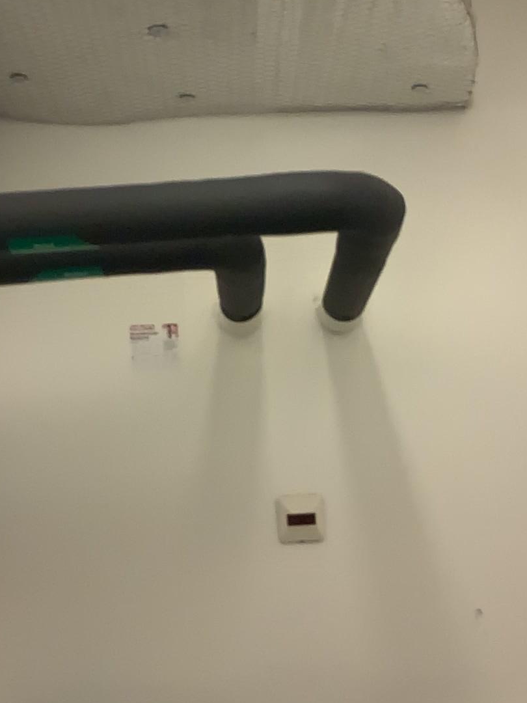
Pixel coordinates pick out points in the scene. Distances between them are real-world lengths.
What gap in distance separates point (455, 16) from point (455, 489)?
89 centimetres

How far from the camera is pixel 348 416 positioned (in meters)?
2.06

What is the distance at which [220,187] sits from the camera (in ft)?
4.41

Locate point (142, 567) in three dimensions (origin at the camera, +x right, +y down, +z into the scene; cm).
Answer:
(-23, 41, 200)

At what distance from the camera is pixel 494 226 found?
84.3 inches

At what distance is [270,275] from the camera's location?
205 centimetres

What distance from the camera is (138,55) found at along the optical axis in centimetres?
182

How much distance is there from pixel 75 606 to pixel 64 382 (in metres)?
0.42

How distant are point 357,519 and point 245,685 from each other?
367 millimetres

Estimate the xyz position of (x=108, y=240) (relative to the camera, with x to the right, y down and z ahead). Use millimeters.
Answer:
(-215, -154, 1442)

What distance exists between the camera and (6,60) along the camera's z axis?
1813 mm

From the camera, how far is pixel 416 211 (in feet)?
7.02

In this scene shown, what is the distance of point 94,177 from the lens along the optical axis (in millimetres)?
2138

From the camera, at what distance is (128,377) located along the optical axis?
2054mm

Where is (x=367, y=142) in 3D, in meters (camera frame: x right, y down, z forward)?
(0.22, -0.43, 2.16)
